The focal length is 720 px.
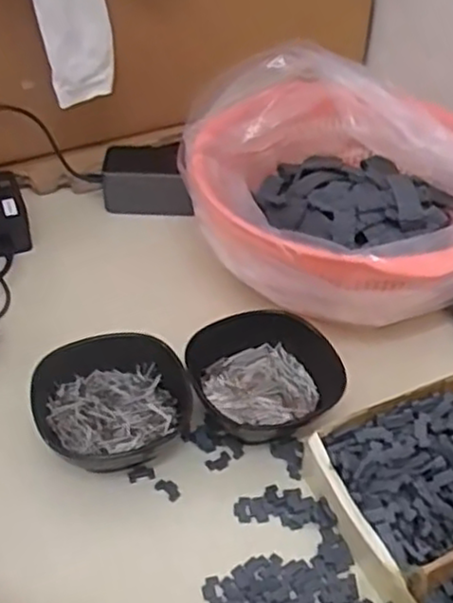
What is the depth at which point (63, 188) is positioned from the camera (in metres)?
0.74

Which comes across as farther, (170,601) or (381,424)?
(381,424)

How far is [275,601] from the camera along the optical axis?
1.422 feet

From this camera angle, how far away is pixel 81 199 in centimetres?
73.6

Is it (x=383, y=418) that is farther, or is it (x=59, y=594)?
(x=383, y=418)

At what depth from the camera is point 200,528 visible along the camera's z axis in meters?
0.47

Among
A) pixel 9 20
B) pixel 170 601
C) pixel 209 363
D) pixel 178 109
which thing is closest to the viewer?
pixel 170 601

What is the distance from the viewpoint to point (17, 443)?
511 millimetres

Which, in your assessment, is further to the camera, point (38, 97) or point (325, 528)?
point (38, 97)

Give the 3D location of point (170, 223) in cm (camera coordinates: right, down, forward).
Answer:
(-5.6, -7.7, 71.7)

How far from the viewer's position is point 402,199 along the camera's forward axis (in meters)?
0.60

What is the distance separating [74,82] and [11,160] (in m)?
0.12

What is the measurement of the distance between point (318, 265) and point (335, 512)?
0.563 feet

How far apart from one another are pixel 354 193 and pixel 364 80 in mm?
96

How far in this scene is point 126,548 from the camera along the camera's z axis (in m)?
0.46

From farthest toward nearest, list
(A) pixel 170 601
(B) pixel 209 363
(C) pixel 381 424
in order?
(B) pixel 209 363 → (C) pixel 381 424 → (A) pixel 170 601

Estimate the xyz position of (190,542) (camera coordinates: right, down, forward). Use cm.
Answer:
(-2.4, 15.7, 46.5)

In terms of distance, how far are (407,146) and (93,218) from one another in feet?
1.00

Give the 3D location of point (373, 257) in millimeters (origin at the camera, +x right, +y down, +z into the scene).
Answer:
(103, -30, 509)

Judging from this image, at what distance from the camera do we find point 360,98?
636mm

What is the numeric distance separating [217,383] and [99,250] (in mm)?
229

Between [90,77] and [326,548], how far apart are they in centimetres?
44.6

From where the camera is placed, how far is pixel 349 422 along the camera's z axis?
1.613ft
